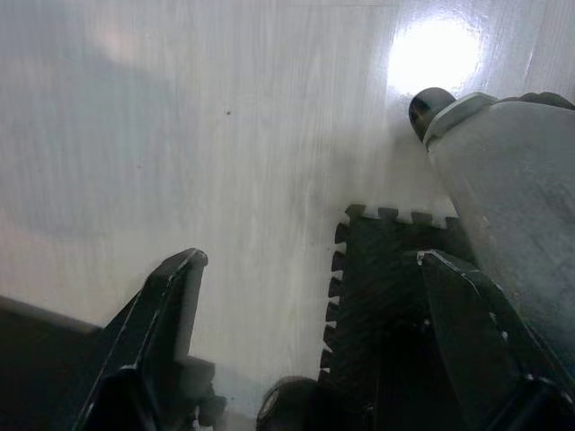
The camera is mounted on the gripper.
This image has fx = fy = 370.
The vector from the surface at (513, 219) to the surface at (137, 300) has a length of 101mm.
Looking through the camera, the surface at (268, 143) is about 496mm away.
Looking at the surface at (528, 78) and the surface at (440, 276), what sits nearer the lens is the surface at (440, 276).
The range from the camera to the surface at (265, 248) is 544mm.
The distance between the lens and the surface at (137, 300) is 78mm.
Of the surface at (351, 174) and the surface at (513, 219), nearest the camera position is the surface at (513, 219).
